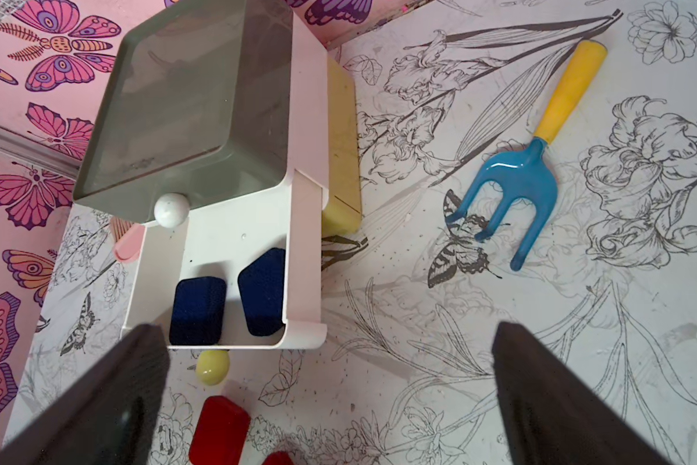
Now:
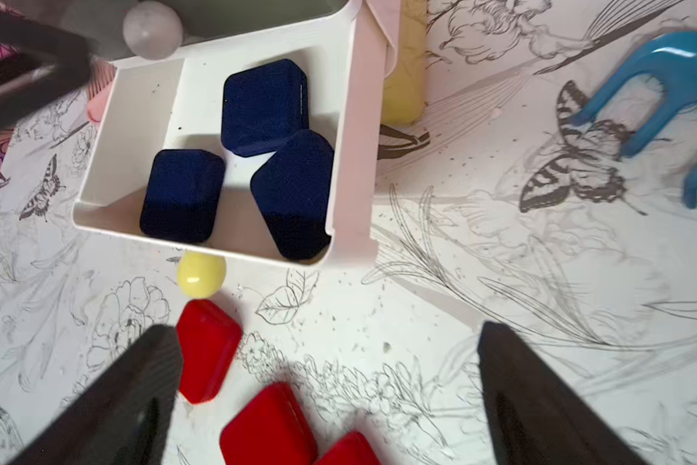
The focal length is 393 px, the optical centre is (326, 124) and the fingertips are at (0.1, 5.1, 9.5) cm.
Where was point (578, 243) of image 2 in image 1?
[465, 304]
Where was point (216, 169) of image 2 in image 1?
[220, 289]
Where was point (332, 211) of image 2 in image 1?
[286, 307]
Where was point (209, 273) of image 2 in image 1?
[218, 366]
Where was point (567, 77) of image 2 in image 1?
[447, 187]
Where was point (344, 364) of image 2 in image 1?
[324, 427]
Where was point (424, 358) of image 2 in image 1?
[378, 410]
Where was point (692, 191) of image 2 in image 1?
[521, 258]
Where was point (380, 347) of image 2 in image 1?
[348, 407]
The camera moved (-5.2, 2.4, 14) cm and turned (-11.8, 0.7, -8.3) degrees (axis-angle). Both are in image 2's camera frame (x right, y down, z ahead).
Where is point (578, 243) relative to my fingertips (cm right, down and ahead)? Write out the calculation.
Match in image 1: (465, 304)
Lens distortion: small
Corrected for the turn = (465, 304) rotated by (11.8, -0.7, 8.3) degrees = (430, 229)
Parallax in x = 430 - 578 = -148 px
Pixels from centre = 430 - 326 = 104 px
Depth = (focal length * move right - pixels from centre * move ahead) / parallax = (393 * (-5.2) - 104 * 14) / (-148) = (-2043.6 - 1456) / (-148) = -3499.6 / (-148) = 23.6 cm
Right of the camera ≈ 15.1 cm
Down from the camera ≈ 6.7 cm
Offset = (right, down, depth) - fingertips = (15.1, 6.7, 23.6) - (0.1, 5.1, 9.5) = (15.0, 1.6, 14.1) cm
Between the fingers? no
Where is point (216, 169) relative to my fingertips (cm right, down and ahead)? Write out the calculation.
Match in image 1: (220, 289)
Lens distortion: small, but non-square pixels can throw off triangulation
Depth ≈ 27.9 cm
Right of the camera ≈ -7.8 cm
Down from the camera ≈ 3.0 cm
Offset = (right, down, depth) - fingertips = (-7.8, 3.0, 27.9) - (0.1, 5.1, 9.5) = (-7.9, -2.1, 18.4) cm
Between the fingers? no
